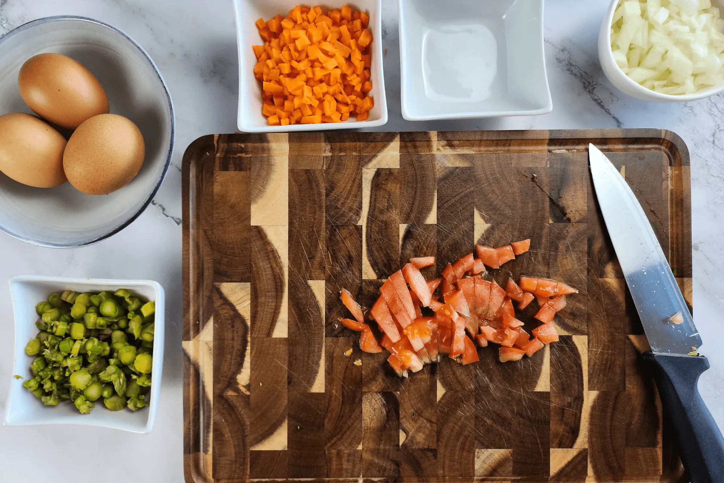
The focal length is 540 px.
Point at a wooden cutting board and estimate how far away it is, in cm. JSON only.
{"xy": [367, 235], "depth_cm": 37.0}
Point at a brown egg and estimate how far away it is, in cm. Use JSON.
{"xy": [60, 90], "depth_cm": 32.1}
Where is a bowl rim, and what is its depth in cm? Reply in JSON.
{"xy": [155, 349], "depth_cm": 34.5}
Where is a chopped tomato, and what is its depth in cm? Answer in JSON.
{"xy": [545, 287], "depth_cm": 36.4}
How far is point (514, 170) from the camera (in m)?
0.369
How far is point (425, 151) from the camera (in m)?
0.368
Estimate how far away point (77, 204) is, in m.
0.362
